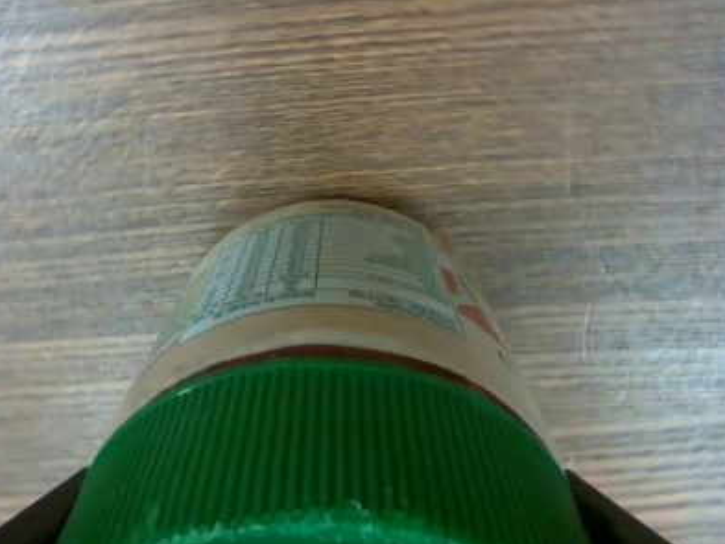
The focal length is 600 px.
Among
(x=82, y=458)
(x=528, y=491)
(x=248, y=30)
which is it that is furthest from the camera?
(x=82, y=458)

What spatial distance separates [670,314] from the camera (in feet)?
0.447

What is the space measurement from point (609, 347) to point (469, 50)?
0.074 metres

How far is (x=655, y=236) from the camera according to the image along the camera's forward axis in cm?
12.9

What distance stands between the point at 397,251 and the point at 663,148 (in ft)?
0.197

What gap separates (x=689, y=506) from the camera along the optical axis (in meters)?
0.161

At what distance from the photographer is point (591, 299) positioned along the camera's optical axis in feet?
0.441

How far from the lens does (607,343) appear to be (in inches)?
5.49

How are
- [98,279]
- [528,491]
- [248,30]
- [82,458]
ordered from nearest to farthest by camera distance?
[528,491]
[248,30]
[98,279]
[82,458]

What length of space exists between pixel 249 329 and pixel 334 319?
0.011m

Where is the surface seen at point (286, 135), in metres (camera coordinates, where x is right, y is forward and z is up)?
(-0.015, 0.118, 0.027)

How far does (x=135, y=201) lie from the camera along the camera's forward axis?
12.3 centimetres

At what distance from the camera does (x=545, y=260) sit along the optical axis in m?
0.130

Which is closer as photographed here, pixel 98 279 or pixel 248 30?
pixel 248 30

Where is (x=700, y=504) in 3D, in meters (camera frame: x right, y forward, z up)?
(0.089, 0.161, -0.061)

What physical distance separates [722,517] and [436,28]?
0.147 metres

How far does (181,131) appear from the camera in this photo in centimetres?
11.7

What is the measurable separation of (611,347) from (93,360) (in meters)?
0.121

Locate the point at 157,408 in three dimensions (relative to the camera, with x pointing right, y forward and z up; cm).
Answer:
(-2.5, 7.0, -1.6)

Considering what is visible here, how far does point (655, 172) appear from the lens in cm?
12.3

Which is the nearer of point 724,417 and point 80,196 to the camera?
point 80,196

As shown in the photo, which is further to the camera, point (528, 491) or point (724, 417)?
point (724, 417)

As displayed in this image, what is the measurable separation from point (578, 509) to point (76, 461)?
0.128 meters
